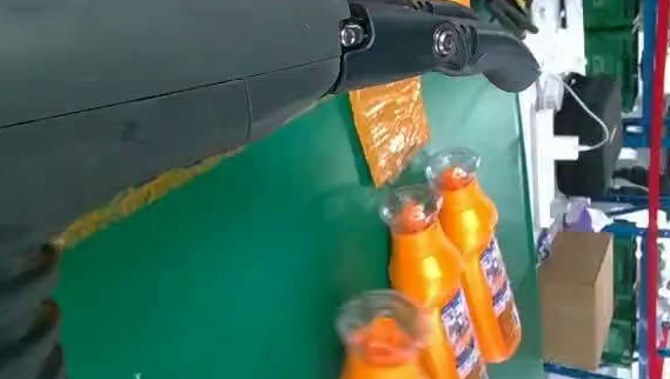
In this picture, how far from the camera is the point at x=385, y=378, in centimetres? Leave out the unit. 41.1
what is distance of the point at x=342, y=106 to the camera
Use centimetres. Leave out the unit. 46.2
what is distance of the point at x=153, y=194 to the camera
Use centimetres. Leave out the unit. 31.9
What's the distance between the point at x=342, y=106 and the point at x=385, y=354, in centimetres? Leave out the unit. 21.7
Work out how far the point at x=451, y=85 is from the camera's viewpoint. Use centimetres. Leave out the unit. 62.9
